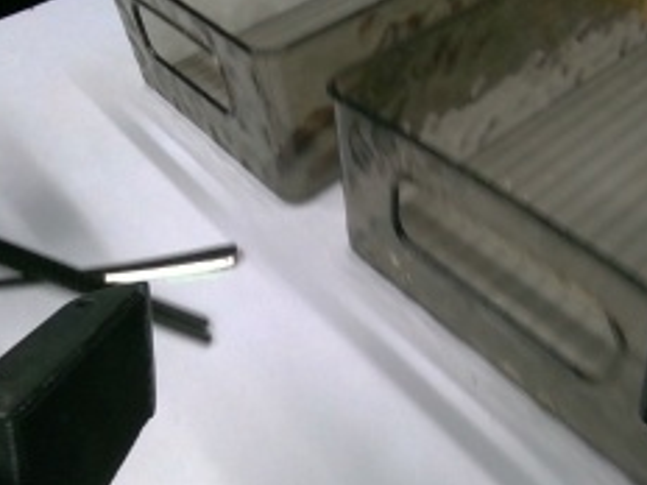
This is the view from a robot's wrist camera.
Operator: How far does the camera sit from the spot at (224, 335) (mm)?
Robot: 232 mm
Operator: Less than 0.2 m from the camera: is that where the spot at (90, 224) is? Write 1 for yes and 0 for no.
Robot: 0
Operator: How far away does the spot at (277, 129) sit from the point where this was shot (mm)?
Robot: 245 mm
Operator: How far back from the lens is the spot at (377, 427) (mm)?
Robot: 199 mm
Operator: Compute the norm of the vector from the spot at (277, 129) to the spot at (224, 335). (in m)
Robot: 0.084 m
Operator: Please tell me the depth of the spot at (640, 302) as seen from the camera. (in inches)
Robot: 5.3 in
